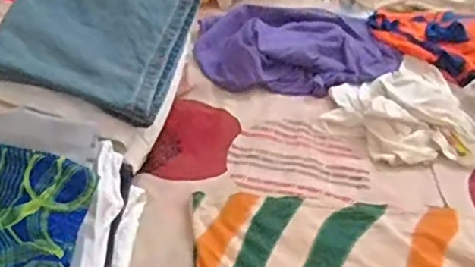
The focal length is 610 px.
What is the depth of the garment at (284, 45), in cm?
118.4
